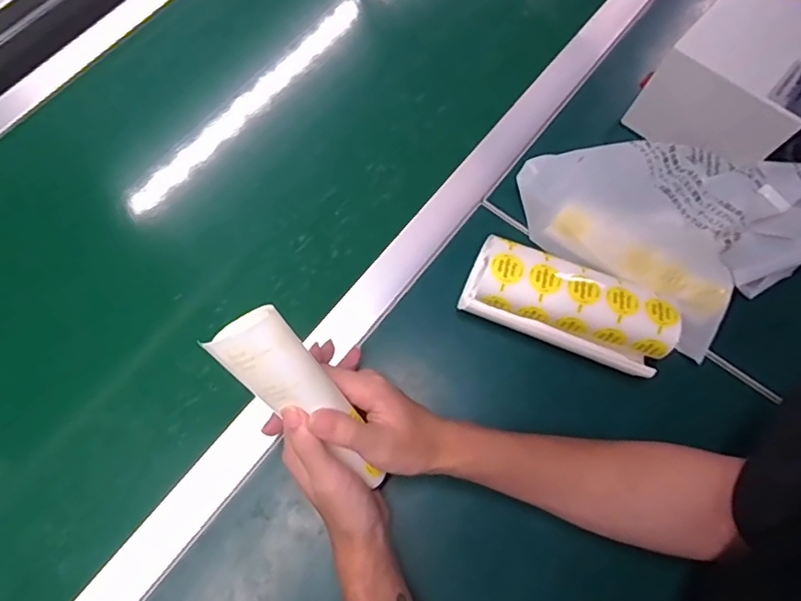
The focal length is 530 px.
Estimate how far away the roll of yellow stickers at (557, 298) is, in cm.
45.6
